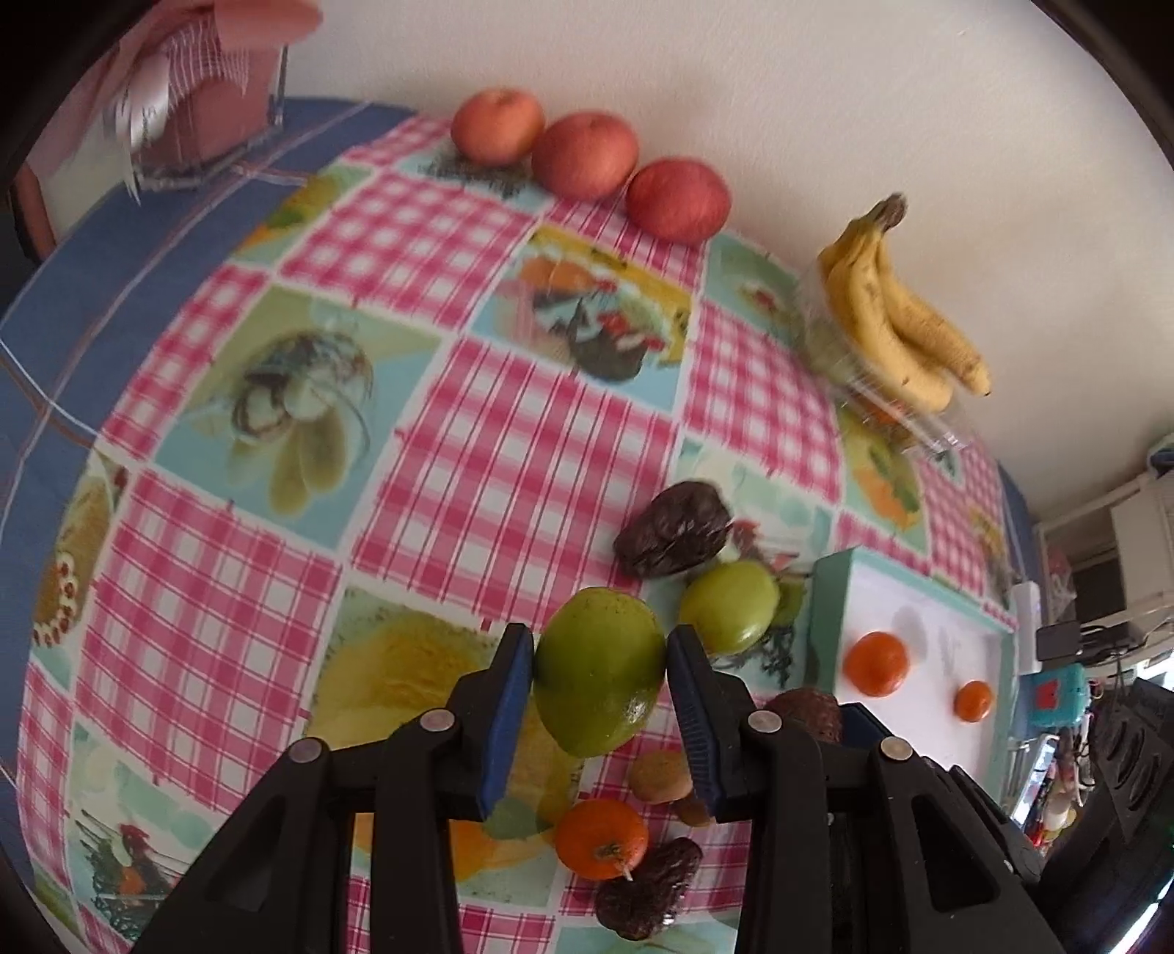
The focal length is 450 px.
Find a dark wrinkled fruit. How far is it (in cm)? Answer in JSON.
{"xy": [682, 528], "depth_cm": 18.7}
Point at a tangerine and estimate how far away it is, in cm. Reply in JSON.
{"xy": [601, 839], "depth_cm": 13.3}
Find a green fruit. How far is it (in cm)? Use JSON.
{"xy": [601, 650], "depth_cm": 10.7}
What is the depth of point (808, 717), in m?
0.136
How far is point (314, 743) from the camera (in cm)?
6.3
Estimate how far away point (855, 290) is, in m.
0.230
